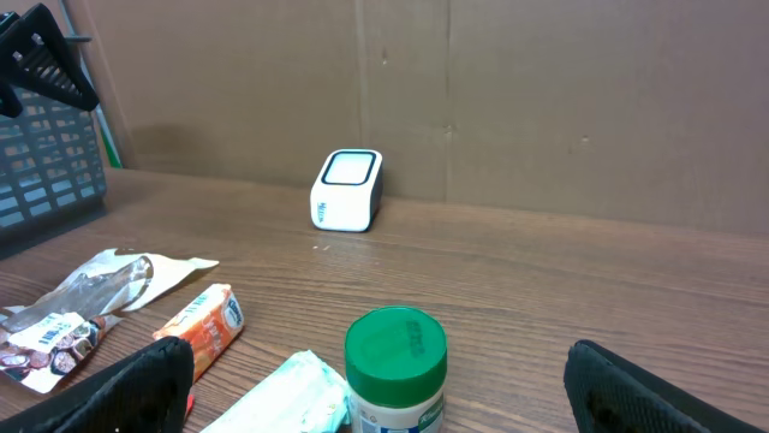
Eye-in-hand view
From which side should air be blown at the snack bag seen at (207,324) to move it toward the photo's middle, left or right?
left

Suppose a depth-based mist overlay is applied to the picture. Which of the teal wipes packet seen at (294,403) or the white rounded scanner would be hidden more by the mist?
the white rounded scanner

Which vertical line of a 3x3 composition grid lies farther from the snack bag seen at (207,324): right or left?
right

